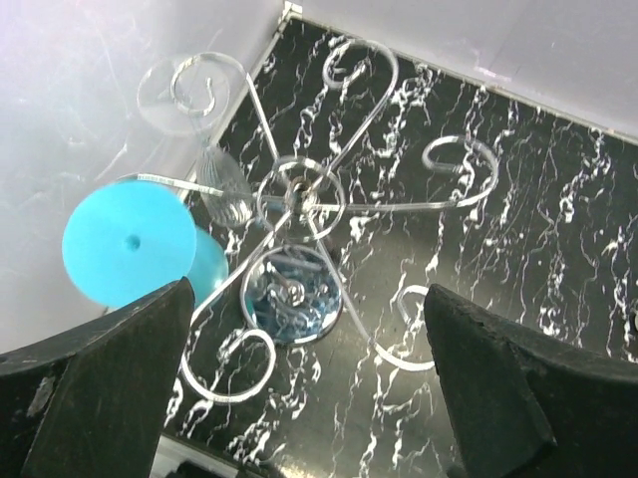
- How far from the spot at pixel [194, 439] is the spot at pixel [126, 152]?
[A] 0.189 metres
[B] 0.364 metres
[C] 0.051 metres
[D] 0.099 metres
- B
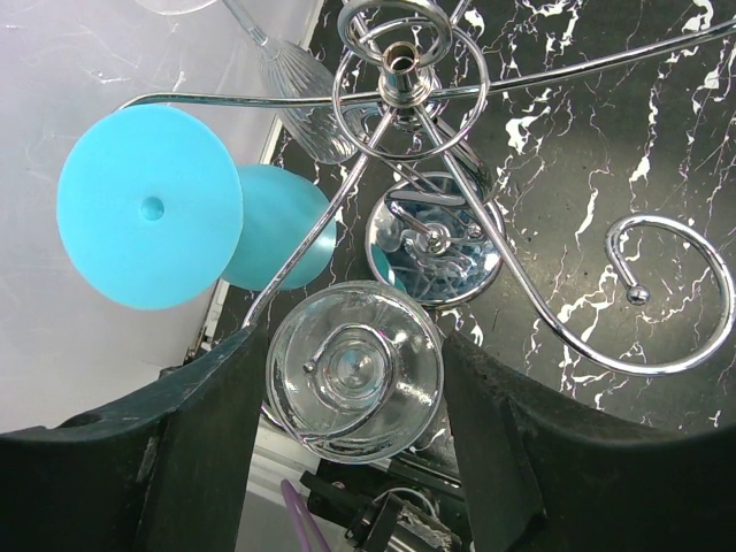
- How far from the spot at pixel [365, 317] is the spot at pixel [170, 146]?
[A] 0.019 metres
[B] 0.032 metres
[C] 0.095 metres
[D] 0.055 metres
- C
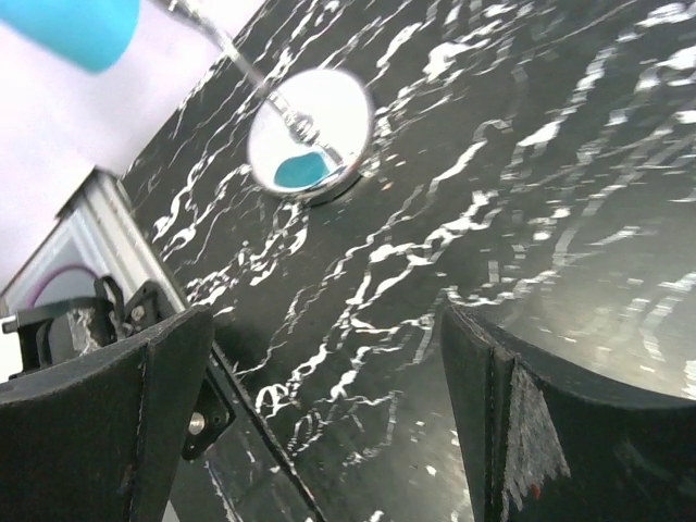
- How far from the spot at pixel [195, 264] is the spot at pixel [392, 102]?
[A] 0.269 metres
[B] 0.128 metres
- A
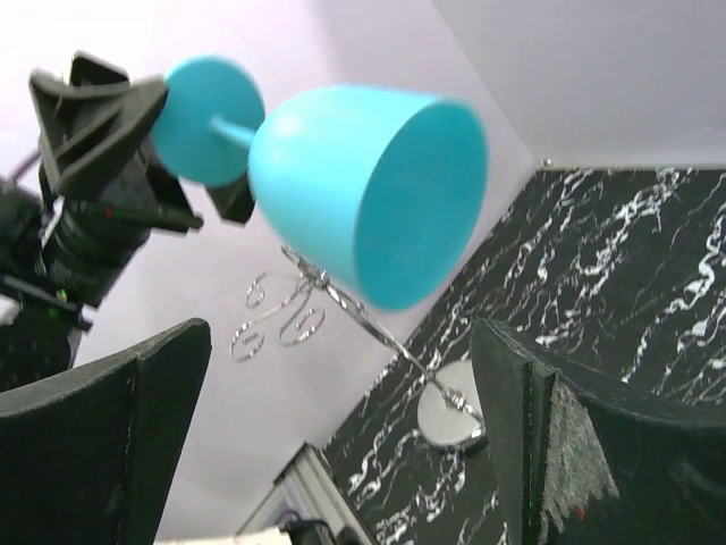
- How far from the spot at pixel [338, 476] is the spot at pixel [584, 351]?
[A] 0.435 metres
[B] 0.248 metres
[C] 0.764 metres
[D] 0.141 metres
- A
